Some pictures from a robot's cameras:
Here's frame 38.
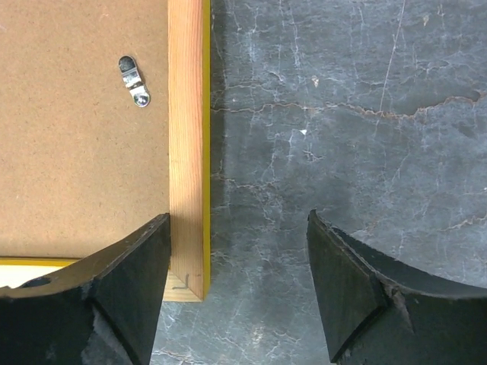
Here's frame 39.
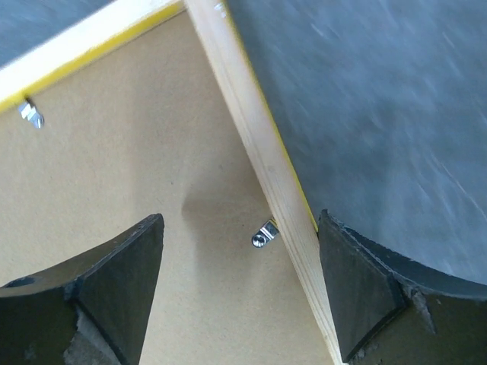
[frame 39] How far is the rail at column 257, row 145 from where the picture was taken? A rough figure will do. Approx. 16 cm.
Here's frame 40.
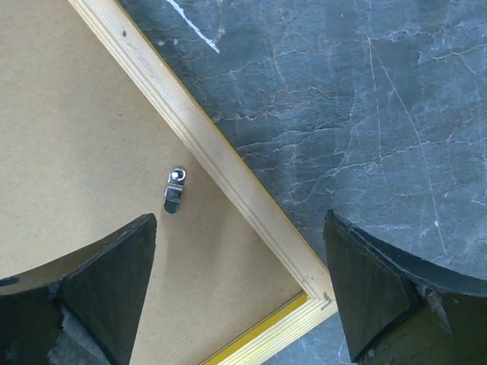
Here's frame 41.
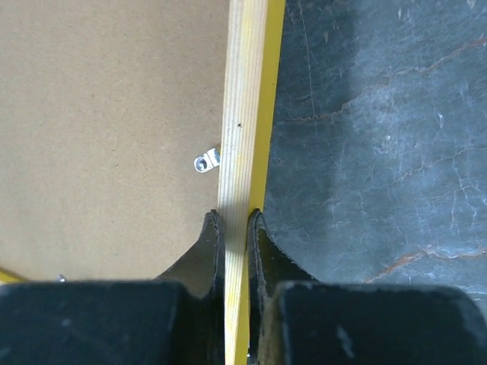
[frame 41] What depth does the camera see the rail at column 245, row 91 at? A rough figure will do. Approx. 14 cm.
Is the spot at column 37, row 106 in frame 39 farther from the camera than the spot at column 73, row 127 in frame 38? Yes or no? Yes.
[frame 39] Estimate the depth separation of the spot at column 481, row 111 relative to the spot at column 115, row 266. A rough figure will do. Approx. 6 cm.
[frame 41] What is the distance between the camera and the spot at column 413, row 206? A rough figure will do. Approx. 21 cm.
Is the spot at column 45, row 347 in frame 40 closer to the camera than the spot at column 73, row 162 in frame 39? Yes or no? Yes.
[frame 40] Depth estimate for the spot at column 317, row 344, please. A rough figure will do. Approx. 19 cm.
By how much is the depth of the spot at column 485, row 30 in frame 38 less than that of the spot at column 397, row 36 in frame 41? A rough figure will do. 3 cm.
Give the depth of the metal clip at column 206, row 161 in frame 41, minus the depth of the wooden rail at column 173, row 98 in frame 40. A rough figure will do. 6 cm.
